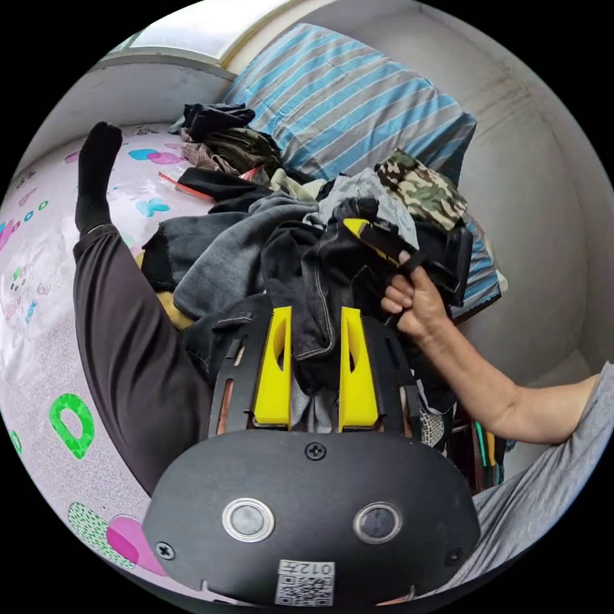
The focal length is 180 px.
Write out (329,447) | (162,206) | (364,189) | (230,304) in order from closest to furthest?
(329,447) < (230,304) < (162,206) < (364,189)

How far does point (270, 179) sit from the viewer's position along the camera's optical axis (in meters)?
0.429

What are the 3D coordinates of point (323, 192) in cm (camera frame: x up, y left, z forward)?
(31.1, -4.3, 44.4)

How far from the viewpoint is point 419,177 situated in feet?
1.325

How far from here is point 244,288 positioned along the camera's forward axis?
0.590 ft

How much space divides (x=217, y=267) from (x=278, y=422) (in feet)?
0.525

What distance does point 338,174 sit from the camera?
0.508m

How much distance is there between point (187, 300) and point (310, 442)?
0.170m

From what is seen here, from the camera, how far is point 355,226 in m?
0.178

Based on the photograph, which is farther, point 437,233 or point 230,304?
point 437,233

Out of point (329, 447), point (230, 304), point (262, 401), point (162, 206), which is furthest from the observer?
point (162, 206)

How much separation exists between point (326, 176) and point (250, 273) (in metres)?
0.531

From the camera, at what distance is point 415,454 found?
41mm

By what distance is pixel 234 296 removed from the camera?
0.571ft

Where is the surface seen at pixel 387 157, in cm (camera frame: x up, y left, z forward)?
(46.8, -24.7, 42.9)

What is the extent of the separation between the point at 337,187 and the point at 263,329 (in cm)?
43.3

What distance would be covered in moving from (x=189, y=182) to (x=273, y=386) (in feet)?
1.388

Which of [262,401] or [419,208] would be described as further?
[419,208]

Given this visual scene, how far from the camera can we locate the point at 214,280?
169 millimetres

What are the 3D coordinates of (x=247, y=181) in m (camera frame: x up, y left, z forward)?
(0.290, 0.139, 0.357)

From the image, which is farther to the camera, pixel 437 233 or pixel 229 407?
pixel 437 233

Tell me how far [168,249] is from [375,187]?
419 millimetres

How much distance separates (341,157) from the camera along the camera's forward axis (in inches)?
18.56
